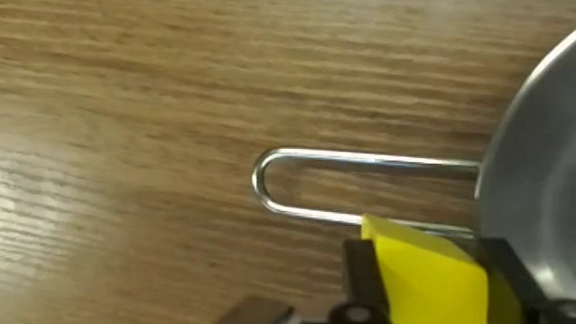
Based on this photo, what's the distance between the spot at pixel [248, 236] and the block seen at [432, 300]? I need it in centimetres.
about 9.4 cm
Q: distance between the spot at pixel [409, 241] and the spot at pixel [113, 156]? I need it in centimetres.
about 13.0 cm
Guess how far the spot at pixel [409, 241] is from the lens. I need it in centimetres.
about 16.2 cm
What's the distance to the spot at pixel [528, 159] from the camera position? I need it in centimetres.
about 19.7 cm
From where the camera stands, is the block seen at [432, 300] or the spot at pixel [113, 156] closer?
the block seen at [432, 300]
What depth does the camera see the spot at pixel [248, 236] at? I need it in centimetres.
about 23.7 cm
How far is the spot at pixel [64, 69] from where the picture was taken? I need it in centimetres.
about 25.0 cm
